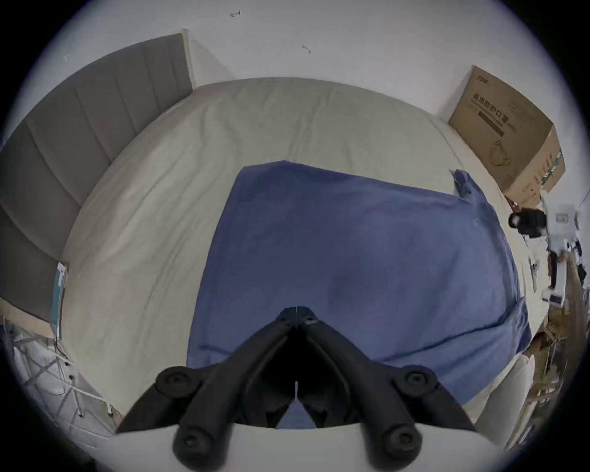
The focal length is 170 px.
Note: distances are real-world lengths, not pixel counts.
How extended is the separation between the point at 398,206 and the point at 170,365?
371 millimetres

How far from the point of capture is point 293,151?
28.5 cm

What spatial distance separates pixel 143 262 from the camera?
174 millimetres

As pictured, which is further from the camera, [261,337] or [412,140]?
[412,140]

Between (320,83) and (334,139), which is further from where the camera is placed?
(320,83)

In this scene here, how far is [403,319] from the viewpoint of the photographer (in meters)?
0.165

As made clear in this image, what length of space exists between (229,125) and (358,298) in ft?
1.380

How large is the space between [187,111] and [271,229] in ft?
1.816

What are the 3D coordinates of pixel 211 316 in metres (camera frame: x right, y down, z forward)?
(-0.086, 0.081, 0.155)

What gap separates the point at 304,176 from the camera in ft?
0.837

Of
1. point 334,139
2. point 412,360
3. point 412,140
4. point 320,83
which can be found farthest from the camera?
point 320,83

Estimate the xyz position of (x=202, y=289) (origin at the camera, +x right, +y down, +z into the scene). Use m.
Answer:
(-0.100, 0.058, 0.167)

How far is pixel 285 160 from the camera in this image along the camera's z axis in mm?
271

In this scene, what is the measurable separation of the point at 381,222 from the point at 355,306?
0.407ft

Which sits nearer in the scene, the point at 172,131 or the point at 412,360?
the point at 412,360

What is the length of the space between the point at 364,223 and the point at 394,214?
0.193 ft

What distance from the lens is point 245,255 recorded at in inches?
7.51

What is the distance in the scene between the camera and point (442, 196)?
0.270 meters

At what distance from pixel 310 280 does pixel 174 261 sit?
16.4 cm

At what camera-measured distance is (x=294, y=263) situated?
191 millimetres

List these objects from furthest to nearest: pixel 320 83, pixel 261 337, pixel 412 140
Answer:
1. pixel 320 83
2. pixel 412 140
3. pixel 261 337

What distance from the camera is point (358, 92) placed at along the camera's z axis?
0.552m

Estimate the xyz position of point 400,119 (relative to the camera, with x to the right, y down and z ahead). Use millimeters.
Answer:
(367, -408, 446)
